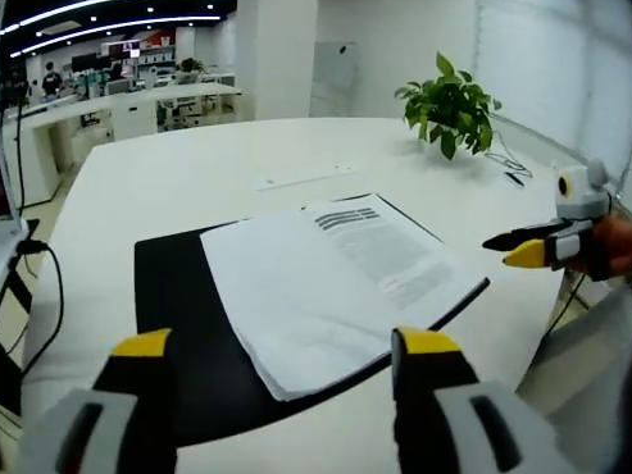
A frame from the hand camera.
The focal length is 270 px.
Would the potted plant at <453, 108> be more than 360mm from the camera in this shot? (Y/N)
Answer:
Y.
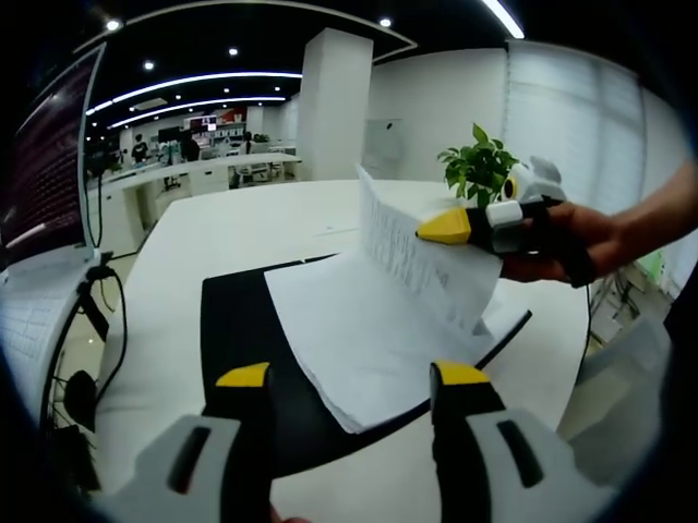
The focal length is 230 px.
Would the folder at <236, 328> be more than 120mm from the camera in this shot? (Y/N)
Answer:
Y.
